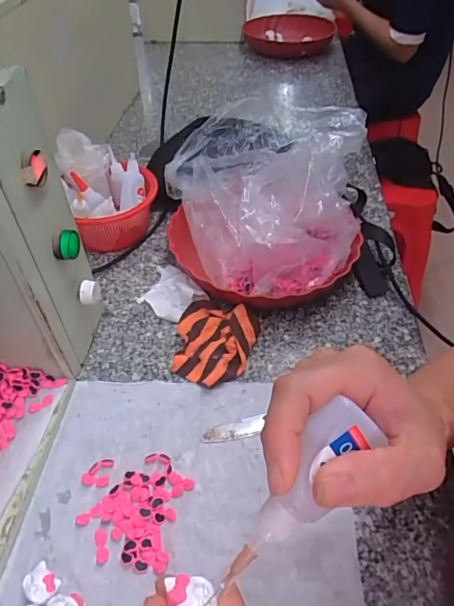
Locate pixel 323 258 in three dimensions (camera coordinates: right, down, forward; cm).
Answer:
(12.2, -5.7, 56.4)

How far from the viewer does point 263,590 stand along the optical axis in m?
0.35

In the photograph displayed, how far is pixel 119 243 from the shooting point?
0.63 metres

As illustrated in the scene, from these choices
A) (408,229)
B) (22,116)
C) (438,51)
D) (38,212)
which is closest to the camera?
(22,116)

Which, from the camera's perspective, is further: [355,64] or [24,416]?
[355,64]

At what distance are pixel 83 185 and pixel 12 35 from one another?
406mm

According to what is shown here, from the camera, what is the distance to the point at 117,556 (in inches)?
14.40

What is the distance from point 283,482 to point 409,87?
1.49 m

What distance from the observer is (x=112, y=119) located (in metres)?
1.40

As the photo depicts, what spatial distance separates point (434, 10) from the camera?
126.9 cm

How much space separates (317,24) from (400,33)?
0.808 ft

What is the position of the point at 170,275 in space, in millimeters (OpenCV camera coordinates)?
(-73, -36, 585)

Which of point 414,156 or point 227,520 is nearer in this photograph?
point 227,520

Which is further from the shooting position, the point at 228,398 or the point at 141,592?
the point at 228,398

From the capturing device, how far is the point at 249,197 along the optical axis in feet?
1.80

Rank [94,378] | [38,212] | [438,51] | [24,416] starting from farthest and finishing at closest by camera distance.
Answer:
[438,51] → [94,378] → [24,416] → [38,212]

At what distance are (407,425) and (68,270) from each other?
0.35 m

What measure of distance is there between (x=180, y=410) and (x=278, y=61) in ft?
3.35

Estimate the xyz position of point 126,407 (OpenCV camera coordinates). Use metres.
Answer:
(-0.104, 0.107, 0.460)

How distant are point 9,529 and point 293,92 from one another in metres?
0.97

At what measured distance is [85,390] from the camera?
1.540 feet

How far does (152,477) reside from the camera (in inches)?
16.03

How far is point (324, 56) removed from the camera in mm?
1140
